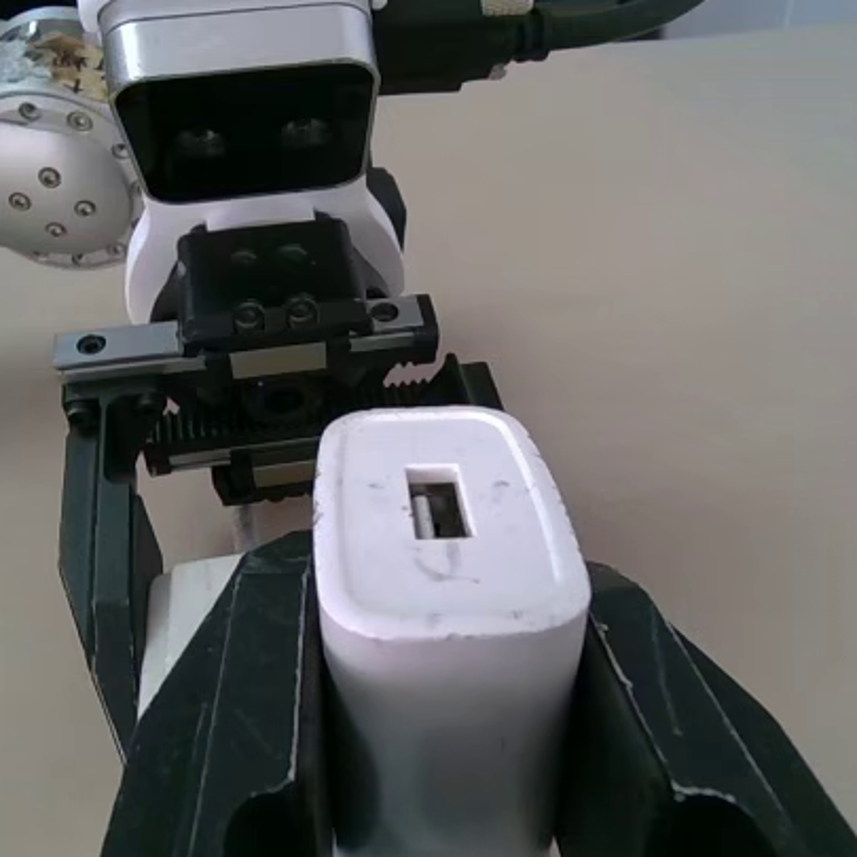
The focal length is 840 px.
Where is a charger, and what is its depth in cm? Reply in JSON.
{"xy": [441, 595], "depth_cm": 6.8}
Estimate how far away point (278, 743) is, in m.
0.061
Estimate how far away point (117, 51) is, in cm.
12.6
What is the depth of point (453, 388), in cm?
17.4
